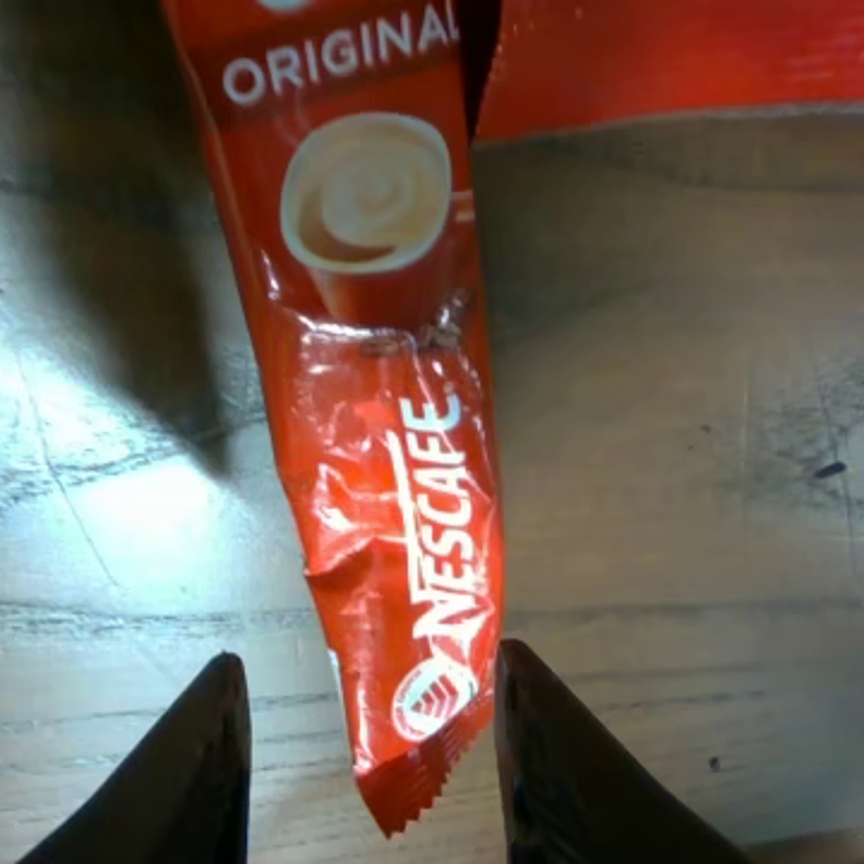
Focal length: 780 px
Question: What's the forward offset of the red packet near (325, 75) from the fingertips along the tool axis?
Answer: The red packet near (325, 75): 0.008 metres.

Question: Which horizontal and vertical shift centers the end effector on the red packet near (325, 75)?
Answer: Go 0.002 metres left and 0.071 metres up.

